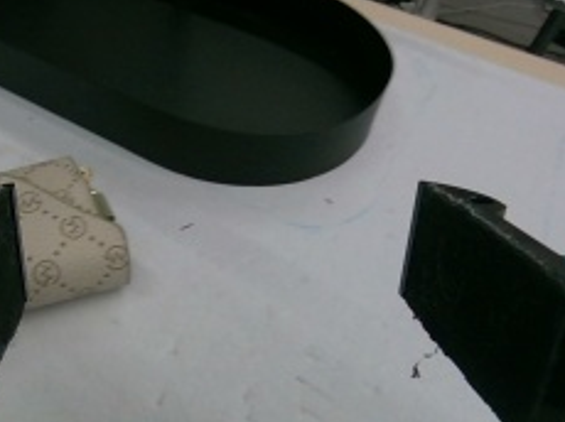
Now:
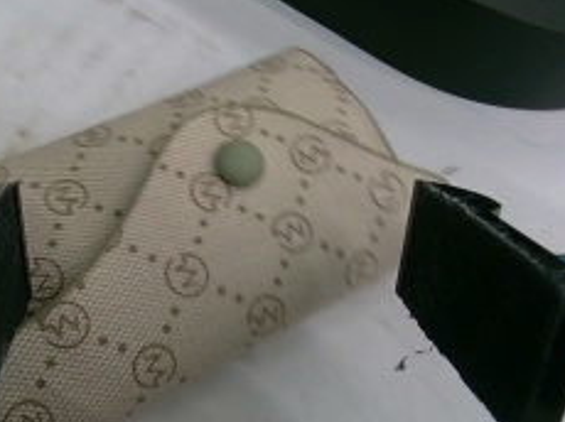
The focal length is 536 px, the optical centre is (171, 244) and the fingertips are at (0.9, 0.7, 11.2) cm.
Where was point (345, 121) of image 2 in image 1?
[68, 190]
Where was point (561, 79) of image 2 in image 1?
[274, 165]
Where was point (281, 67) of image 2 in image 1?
[47, 164]
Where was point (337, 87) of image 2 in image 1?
[74, 174]
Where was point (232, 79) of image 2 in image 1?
[15, 170]
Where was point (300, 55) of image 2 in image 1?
[65, 159]
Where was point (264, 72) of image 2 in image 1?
[34, 166]
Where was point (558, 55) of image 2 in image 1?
[264, 150]
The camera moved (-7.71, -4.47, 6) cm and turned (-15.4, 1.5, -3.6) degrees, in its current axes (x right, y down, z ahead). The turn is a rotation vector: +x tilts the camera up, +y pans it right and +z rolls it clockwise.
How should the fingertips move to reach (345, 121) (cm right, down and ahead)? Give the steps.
Same point in image 1: (68, 190)
Lens distortion: small
Corrected for the turn = (68, 190) rotated by (15.4, -1.5, 3.6) degrees = (54, 28)
Shift in x = 54 - 345 = -291 px
Pixels from centre = 54 - 171 = -117 px
Depth = (focal length * move right - pixels from centre * move ahead) / shift = (536 * (-7.71) - (-117) * 6) / (-291) = (-4132.56 - (-702)) / (-291) = -3430.56 / (-291) = 11.8 cm
Right of the camera = (x - centre x) * depth / focal length = (345 - 171) * 11.8 / 536 = 3.8 cm
Down from the camera = (y - centre y) * depth / focal length = (121 - 244) * 11.8 / 536 = -2.7 cm
Offset = (right, down, depth) - fingertips = (3.8, -2.7, 11.8) - (0.9, 0.7, 11.2) = (2.9, -3.4, 0.6) cm
If I closed now, would that point be between the fingertips? no
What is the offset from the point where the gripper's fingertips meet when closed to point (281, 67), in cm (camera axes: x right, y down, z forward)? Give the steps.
Same point in image 1: (47, 164)
Lens distortion: small
Corrected for the turn = (47, 164) rotated by (15.4, -1.5, 3.6) degrees = (32, -4)
Shift in x = 32 - 281 = -249 px
Pixels from centre = 32 - 171 = -139 px
Depth = (focal length * move right - pixels from centre * move ahead) / shift = (536 * (-7.71) - (-139) * 6) / (-249) = (-4132.56 - (-834)) / (-249) = -3298.56 / (-249) = 13.2 cm
Right of the camera = (x - centre x) * depth / focal length = (281 - 171) * 13.2 / 536 = 2.7 cm
Down from the camera = (y - centre y) * depth / focal length = (67 - 244) * 13.2 / 536 = -4.4 cm
Offset = (right, down, depth) - fingertips = (2.7, -4.4, 13.2) - (0.9, 0.7, 11.2) = (1.8, -5.1, 2.0) cm
If I closed now, would that point be between the fingertips? no
